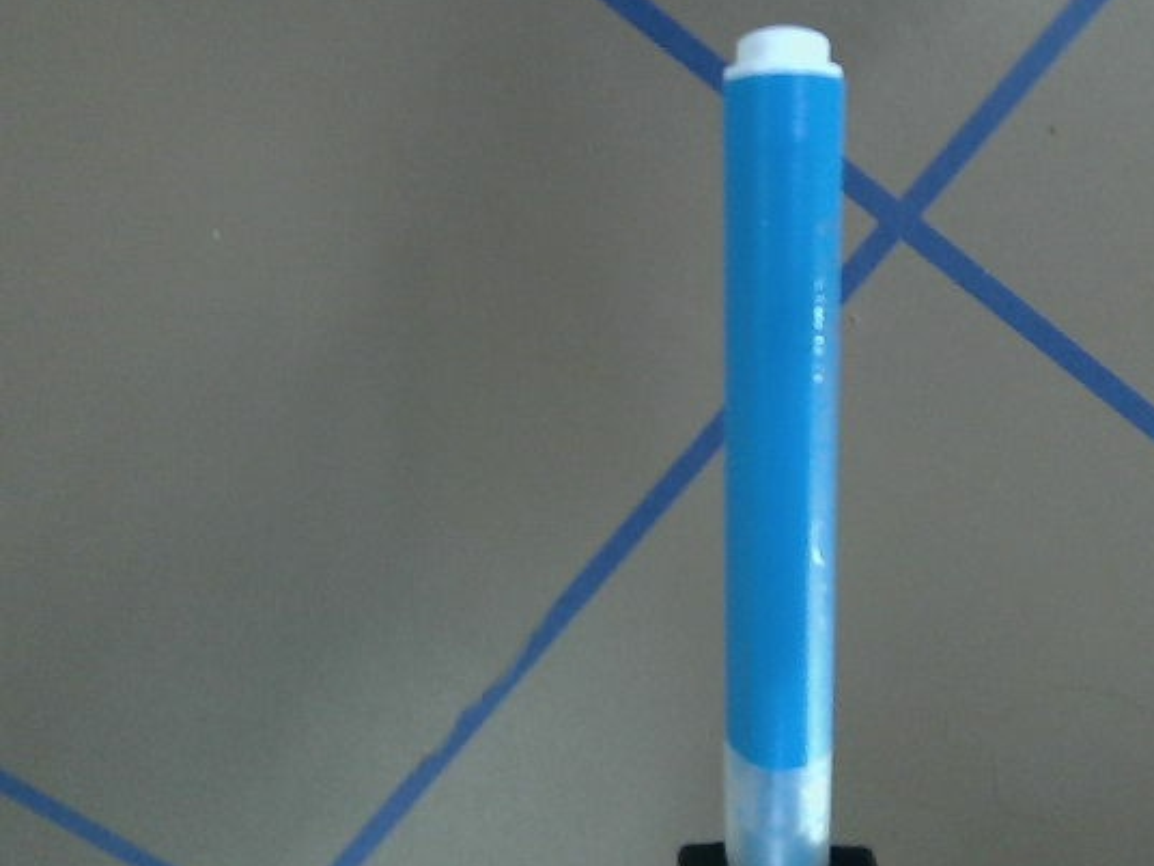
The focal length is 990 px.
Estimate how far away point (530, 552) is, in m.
0.385
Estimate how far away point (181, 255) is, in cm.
35.3
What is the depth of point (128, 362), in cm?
36.2
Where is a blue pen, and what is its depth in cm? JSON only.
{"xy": [782, 85], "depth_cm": 12.2}
